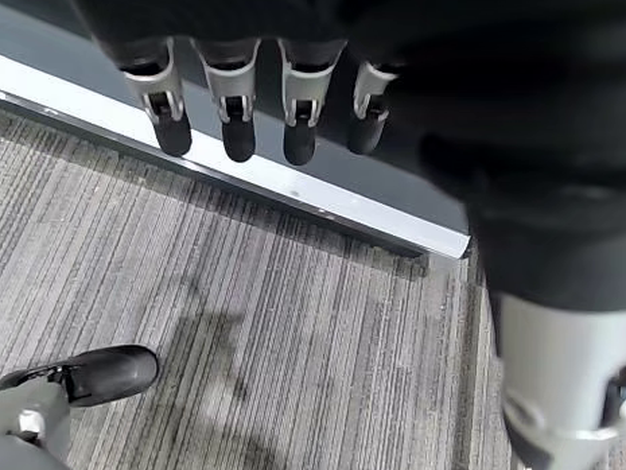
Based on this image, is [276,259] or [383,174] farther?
[276,259]

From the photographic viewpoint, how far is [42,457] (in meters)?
0.232

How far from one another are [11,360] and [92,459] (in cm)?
15.9

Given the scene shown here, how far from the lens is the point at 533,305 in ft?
0.237

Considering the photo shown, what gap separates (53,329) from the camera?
0.529 metres

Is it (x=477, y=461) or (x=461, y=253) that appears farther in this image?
(x=477, y=461)

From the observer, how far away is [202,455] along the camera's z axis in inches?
21.49

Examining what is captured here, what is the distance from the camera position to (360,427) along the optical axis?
24.60 inches

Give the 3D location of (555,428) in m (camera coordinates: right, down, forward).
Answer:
(0.051, 0.041, 0.091)

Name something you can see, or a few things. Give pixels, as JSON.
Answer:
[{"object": "floor", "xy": [299, 360]}]

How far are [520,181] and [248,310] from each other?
58.8 cm

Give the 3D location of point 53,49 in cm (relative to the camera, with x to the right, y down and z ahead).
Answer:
(-30.1, -21.5, 48.4)

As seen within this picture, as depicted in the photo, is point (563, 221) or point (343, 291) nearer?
point (563, 221)

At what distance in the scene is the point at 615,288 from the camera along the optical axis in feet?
0.211

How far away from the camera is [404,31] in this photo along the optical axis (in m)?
0.064

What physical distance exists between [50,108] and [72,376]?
31.0 centimetres

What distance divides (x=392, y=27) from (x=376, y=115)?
0.110 meters

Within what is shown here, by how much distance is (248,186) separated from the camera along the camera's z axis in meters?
0.536
